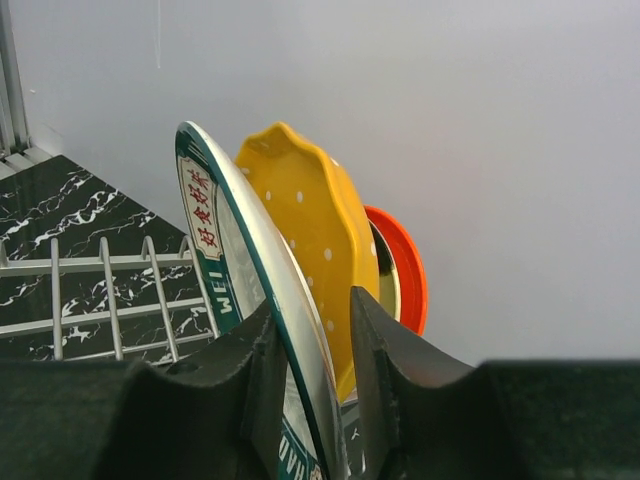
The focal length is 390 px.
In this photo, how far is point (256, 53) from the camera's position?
0.40 metres

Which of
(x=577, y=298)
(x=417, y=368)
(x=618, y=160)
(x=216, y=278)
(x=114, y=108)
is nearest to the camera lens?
(x=417, y=368)

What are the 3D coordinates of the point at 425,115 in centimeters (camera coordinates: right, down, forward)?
(9.7, -12.4, 37.5)

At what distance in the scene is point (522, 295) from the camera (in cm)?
44.9

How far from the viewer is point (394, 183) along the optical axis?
0.43m

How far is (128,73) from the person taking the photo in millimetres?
476

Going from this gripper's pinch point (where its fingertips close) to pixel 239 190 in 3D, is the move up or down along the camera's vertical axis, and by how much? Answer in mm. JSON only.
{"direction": "up", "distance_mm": 36}

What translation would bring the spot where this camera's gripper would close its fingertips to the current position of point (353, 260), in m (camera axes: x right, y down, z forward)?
(0.016, -0.012, 0.037)

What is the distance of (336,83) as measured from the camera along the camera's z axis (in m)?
0.39

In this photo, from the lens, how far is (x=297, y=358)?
0.354 feet

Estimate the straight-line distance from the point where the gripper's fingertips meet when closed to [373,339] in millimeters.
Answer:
58

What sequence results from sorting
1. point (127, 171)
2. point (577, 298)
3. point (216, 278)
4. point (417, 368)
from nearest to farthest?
point (417, 368), point (216, 278), point (577, 298), point (127, 171)

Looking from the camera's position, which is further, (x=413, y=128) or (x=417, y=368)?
(x=413, y=128)

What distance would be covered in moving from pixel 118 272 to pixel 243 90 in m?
0.29

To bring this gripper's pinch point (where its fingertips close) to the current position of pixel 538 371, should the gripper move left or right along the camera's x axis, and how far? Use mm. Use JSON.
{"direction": "right", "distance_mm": 20}

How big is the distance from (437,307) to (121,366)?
0.51 metres

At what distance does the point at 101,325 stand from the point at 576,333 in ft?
1.83

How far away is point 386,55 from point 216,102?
206 millimetres

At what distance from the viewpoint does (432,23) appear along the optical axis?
33.0 centimetres

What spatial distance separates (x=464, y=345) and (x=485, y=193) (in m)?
0.23

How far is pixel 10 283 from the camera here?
1.492 feet

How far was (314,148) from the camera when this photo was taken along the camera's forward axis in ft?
0.68

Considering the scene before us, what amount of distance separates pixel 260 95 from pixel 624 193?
0.37 metres

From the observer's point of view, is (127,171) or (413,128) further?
(127,171)

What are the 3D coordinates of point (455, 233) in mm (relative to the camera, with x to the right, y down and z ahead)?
(146, -12, 435)

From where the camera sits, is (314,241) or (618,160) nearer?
(314,241)

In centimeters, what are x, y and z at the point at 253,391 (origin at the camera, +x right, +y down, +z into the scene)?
(-1.3, 2.7, 7.2)
